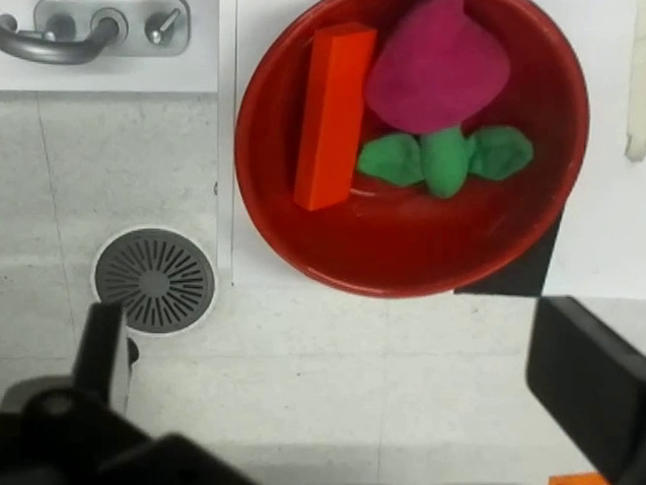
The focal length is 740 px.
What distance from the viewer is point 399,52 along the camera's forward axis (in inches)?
14.11

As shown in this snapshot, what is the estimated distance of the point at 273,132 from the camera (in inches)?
14.79

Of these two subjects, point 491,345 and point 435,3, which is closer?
point 435,3

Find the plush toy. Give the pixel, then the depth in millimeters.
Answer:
(443, 97), 366 millimeters

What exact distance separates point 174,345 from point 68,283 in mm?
235

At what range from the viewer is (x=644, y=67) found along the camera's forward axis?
1.325 ft

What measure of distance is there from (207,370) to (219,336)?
8.5cm

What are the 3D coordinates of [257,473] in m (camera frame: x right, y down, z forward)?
(-0.140, 0.486, 1.560)

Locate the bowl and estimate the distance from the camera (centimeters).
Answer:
(412, 256), 39.1 centimeters

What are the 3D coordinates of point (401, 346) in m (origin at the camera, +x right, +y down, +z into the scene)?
(0.141, 0.195, 1.433)

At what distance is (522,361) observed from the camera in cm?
146.9

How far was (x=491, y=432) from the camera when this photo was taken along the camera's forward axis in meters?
1.542

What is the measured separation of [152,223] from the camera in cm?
130.0

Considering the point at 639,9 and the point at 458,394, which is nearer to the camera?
the point at 639,9

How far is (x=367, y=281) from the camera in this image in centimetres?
37.8

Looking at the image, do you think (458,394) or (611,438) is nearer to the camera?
(611,438)

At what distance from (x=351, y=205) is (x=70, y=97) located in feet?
3.009

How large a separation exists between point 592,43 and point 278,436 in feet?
4.084

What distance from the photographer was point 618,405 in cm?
14.0
